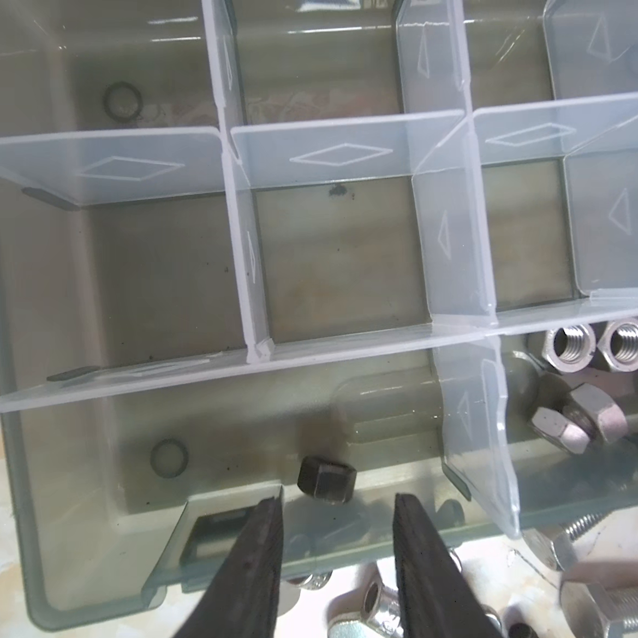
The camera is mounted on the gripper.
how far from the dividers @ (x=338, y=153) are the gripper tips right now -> 0.110 meters away.
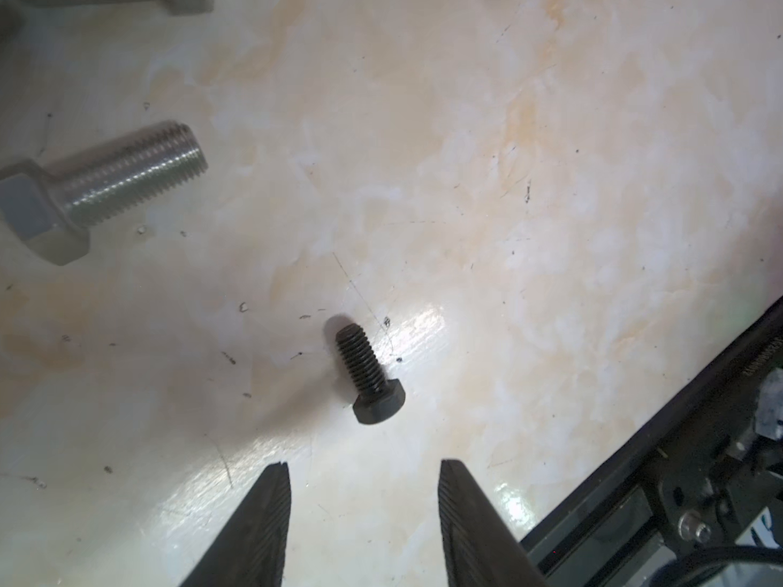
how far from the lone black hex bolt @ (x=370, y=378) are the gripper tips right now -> 0.041 meters away.
